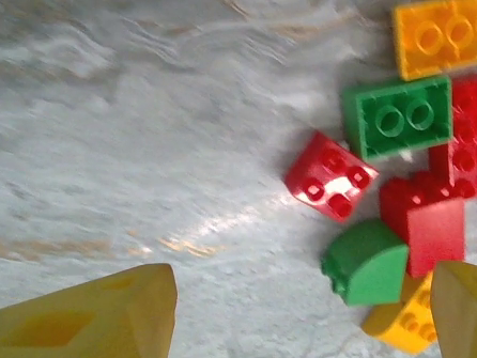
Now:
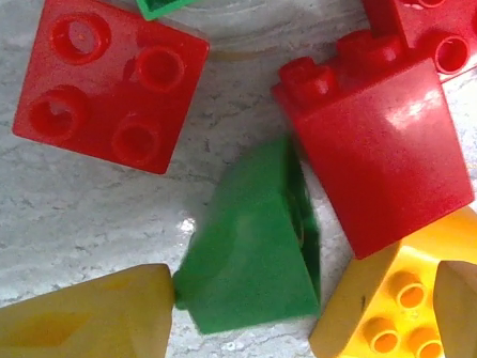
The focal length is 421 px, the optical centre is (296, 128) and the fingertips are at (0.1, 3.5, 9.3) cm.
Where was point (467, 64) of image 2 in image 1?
[474, 196]
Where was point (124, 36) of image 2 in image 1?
[349, 164]
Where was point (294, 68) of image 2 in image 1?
[394, 181]
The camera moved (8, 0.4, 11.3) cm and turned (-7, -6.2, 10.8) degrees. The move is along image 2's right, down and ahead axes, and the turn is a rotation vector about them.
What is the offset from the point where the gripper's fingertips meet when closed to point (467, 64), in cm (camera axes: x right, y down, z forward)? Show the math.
Same point in image 1: (474, 196)
Lens distortion: small
Corrected for the turn = (474, 196) rotated by (7, 6.2, -10.8) degrees = (534, 106)
Parallax in x = 534 - 467 = 67 px
Pixels from centre = 534 - 296 = 238 px
Depth = (focal length * move right - pixels from centre * move ahead) / parallax = (421 * 8 - 238 * 11.3) / 67 = (3368 - 2689.4) / 67 = 678.6 / 67 = 10.1 cm
Right of the camera = (x - centre x) * depth / focal length = (467 - 296) * 10.1 / 421 = 4.1 cm
Down from the camera = (y - centre y) * depth / focal length = (64 - 128) * 10.1 / 421 = -1.5 cm
From the fingertips = (right, down, depth) - fingertips = (4.1, -1.5, 10.1) - (0.1, 3.5, 9.3) = (4.0, -5.0, 0.8) cm
Between the fingers? no
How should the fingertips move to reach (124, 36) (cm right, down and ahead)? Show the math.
Same point in image 1: (349, 164)
Lens distortion: small
Corrected for the turn = (349, 164) rotated by (7, 6.2, -10.8) degrees = (397, 98)
Parallax in x = 397 - 124 = 273 px
Pixels from centre = 397 - 296 = 101 px
Depth = (focal length * move right - pixels from centre * move ahead) / parallax = (421 * 8 - 101 * 11.3) / 273 = (3368 - 1141.3) / 273 = 2226.7 / 273 = 8.2 cm
Right of the camera = (x - centre x) * depth / focal length = (124 - 296) * 8.2 / 421 = -3.4 cm
Down from the camera = (y - centre y) * depth / focal length = (36 - 128) * 8.2 / 421 = -1.8 cm
From the fingertips = (right, down, depth) - fingertips = (-3.4, -1.8, 8.2) - (0.1, 3.5, 9.3) = (-3.5, -5.3, -1.1) cm
Between the fingers? no
